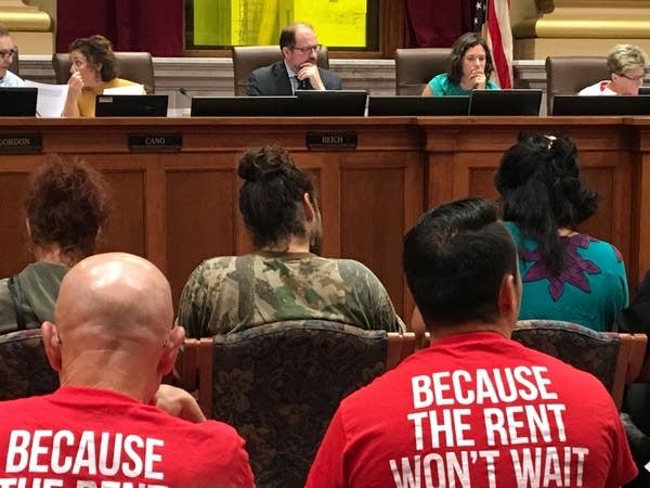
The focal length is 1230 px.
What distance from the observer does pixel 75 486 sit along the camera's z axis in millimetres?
1574

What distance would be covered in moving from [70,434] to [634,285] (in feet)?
11.6

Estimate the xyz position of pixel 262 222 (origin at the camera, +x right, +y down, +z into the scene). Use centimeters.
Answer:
(-15, -5, 306)

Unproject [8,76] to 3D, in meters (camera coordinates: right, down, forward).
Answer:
(-1.61, -0.85, 6.26)

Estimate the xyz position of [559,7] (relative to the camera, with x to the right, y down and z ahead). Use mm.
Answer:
(1542, -1556, 8109)

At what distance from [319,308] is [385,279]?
193 cm

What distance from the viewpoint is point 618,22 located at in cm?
813

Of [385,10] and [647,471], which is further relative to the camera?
[385,10]

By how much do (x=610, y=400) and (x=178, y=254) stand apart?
9.69 ft

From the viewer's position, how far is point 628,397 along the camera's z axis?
301 cm

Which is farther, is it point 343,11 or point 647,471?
point 343,11

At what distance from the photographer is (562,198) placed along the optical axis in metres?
3.27

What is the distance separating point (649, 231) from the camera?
4.78 metres

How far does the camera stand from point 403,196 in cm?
480

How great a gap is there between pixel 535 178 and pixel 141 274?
1817 millimetres

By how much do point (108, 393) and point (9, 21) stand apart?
6210mm

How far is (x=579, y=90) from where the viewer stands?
22.6 feet

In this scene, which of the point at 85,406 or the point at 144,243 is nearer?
the point at 85,406

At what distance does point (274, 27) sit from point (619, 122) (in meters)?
3.79

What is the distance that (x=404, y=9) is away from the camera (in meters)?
8.35

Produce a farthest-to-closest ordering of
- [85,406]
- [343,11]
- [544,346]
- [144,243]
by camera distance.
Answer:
[343,11]
[144,243]
[544,346]
[85,406]

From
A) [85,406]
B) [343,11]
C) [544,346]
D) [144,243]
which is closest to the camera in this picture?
[85,406]

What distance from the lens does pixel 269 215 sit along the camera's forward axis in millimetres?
3057
